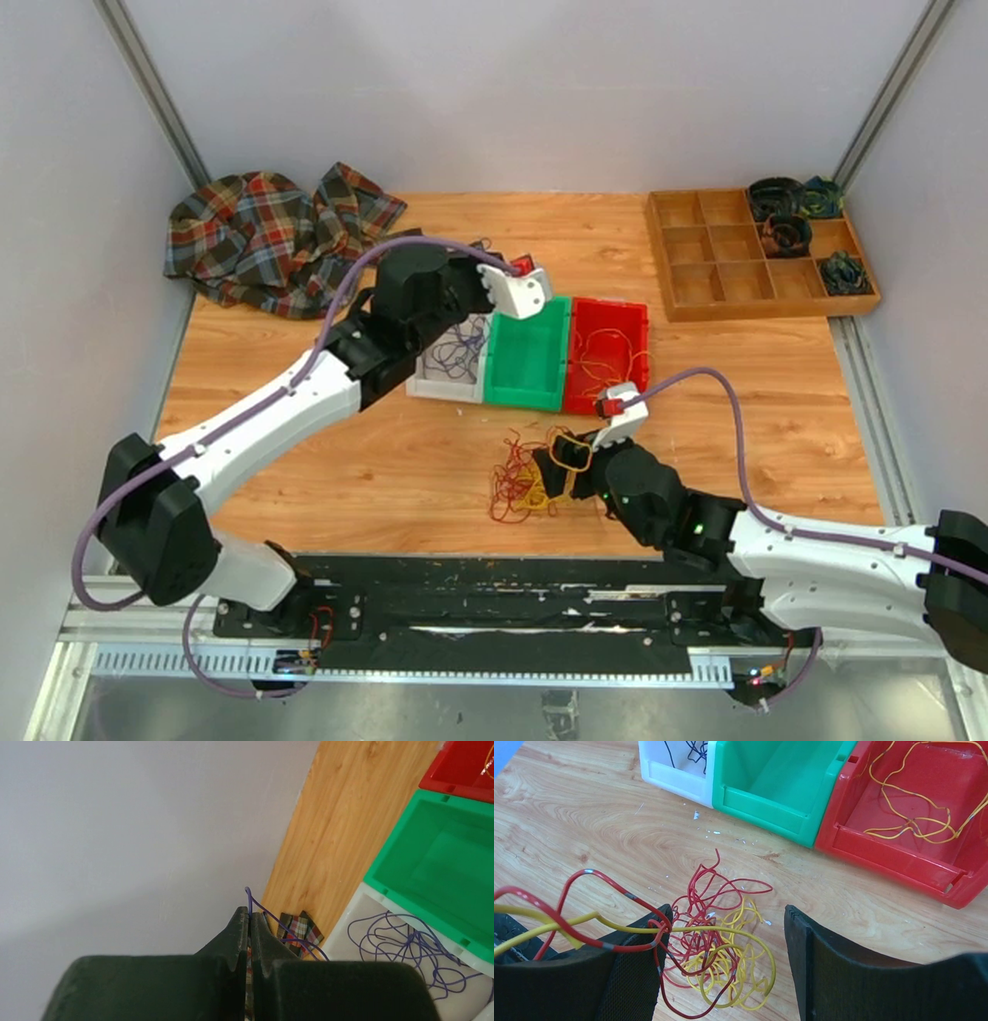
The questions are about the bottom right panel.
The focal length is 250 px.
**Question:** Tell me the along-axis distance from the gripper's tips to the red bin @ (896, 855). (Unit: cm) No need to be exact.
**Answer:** ~6 centimetres.

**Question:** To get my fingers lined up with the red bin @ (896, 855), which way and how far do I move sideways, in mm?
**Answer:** 130 millimetres right.

